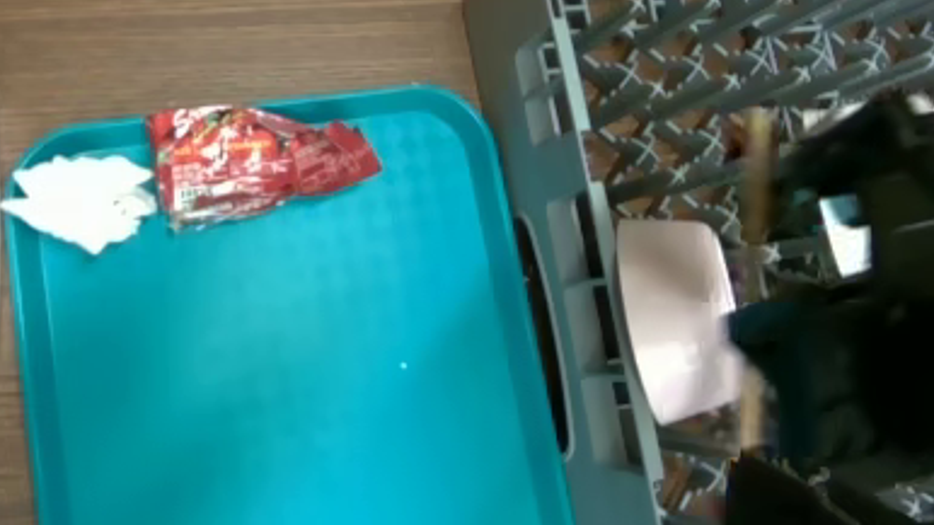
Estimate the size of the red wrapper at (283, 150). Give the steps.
Actual size ≈ 12.7 cm
Edges: (157, 172), (362, 137)
Size in the image = √((362 − 157)² + (172 − 137)²) = 208 px
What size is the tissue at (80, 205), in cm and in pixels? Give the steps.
Actual size ≈ 8.4 cm
Edges: (3, 205), (156, 205)
Size in the image = 156 − 3 = 153 px
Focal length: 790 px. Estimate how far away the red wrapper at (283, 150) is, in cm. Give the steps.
Depth = focal length × actual size ÷ size in the image = 790 × 12.7 ÷ 208 = 48.2 cm
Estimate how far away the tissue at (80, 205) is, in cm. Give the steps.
Depth = focal length × actual size ÷ size in the image = 790 × 8.4 ÷ 153 = 43.4 cm
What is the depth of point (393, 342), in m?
0.498
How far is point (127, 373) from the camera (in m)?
0.462
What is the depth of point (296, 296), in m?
0.491
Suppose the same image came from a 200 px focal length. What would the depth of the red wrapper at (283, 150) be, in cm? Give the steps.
Depth = focal length × actual size ÷ size in the image = 200 × 12.7 ÷ 208 = 12.2 cm
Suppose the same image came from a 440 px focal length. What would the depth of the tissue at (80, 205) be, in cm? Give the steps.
Depth = focal length × actual size ÷ size in the image = 440 × 8.4 ÷ 153 = 24.2 cm
